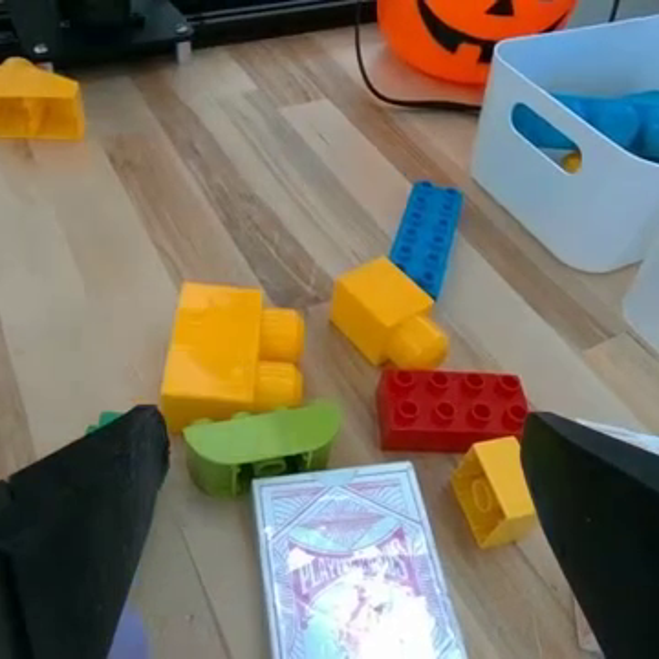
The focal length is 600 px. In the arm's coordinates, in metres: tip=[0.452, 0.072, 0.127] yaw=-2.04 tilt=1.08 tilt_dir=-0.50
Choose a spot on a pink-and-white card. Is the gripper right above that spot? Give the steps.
Pink-and-white card: at (356, 592)
Going straight down, the gripper lands at: (301, 625)
Error right in the picture ≈ 0.019 m
Error up in the picture ≈ 0.012 m
Picture right, in the arm's axes = (cos(yaw), sin(yaw)) = (cos(-2.04), sin(-2.04)) = (-0.452, -0.892)
Picture up, in the arm's axes = (-sin(yaw), cos(yaw)) = (0.892, -0.452)
Move = error right × picture right + error up × picture up = 0.019 × (-0.452, -0.892) + 0.012 × (0.892, -0.452) = (0.002, -0.022) m
Goal = tip + move = (0.452, 0.072) + (0.002, -0.022) = (0.454, 0.050) m
Distance to move = √(0.002² + (-0.022)²) = 0.022 m
Lined up (within 0.02 m)? 0.022 ≥ 0.02, so no
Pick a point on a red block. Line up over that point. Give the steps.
Red block: at (445, 410)
Going straight down, the gripper lands at: (301, 625)
Error right in the picture ≈ 0.064 m
Error up in the picture ≈ 0.088 m
Picture right, in the arm's axes = (cos(yaw), sin(yaw)) = (cos(-2.04), sin(-2.04)) = (-0.452, -0.892)
Picture up, in the arm's axes = (-sin(yaw), cos(yaw)) = (0.892, -0.452)
Move = error right × picture right + error up × picture up = 0.064 × (-0.452, -0.892) + 0.088 × (0.892, -0.452) = (0.050, -0.097) m
Goal = tip + move = (0.452, 0.072) + (0.050, -0.097) = (0.502, -0.025) m
Distance to move = √(0.050² + (-0.097)²) = 0.109 m
Lined up before the move (within 0.02 m)? 0.109 ≥ 0.02, so no
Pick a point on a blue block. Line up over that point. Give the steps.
Blue block: at (421, 248)
Going straight down, the gripper lands at: (301, 625)
Error right in the picture ≈ 0.071 m
Error up in the picture ≈ 0.203 m
Picture right, in the arm's axes = (cos(yaw), sin(yaw)) = (cos(-2.04), sin(-2.04)) = (-0.452, -0.892)
Picture up, in the arm's axes = (-sin(yaw), cos(yaw)) = (0.892, -0.452)
Move = error right × picture right + error up × picture up = 0.071 × (-0.452, -0.892) + 0.203 × (0.892, -0.452) = (0.149, -0.155) m
Goal = tip + move = (0.452, 0.072) + (0.149, -0.155) = (0.601, -0.083) m
Distance to move = √(0.149² + (-0.155)²) = 0.215 m
Lined up before the move (within 0.02 m)? 0.215 ≥ 0.02, so no
